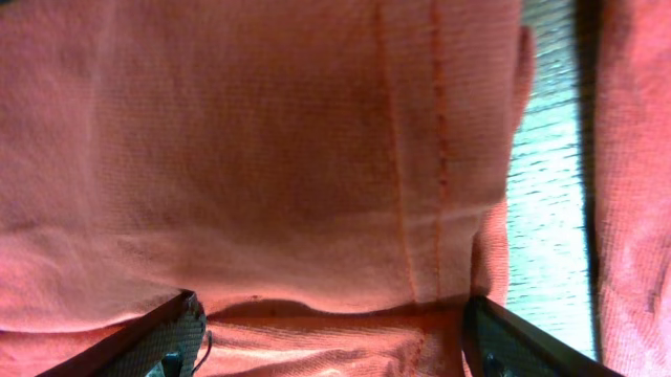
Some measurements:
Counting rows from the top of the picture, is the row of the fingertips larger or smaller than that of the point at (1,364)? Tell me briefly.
The row number is smaller for the fingertips.

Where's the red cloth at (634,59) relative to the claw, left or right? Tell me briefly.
Right, as far as I can tell.

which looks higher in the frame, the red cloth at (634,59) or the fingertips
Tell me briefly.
In the frame, the red cloth at (634,59) appears higher than the fingertips.

